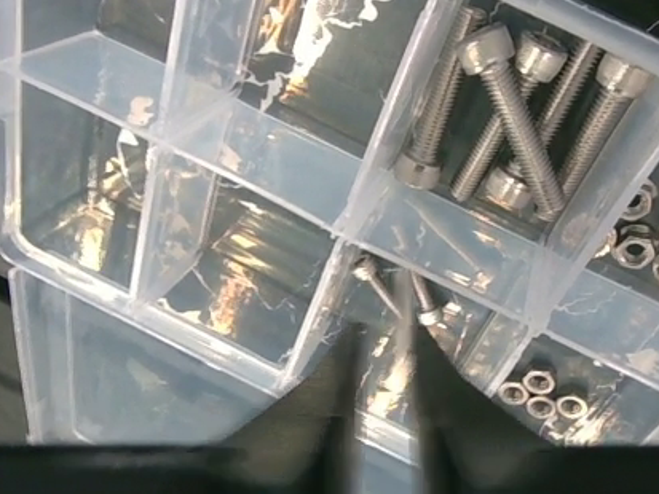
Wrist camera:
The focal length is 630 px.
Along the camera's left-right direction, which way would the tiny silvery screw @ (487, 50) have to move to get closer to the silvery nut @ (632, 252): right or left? right
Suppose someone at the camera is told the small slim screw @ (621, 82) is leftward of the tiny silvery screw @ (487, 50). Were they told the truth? no
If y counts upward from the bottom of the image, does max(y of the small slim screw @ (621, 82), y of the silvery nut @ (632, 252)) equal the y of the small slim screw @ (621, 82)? yes
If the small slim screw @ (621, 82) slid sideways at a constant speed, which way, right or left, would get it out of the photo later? left
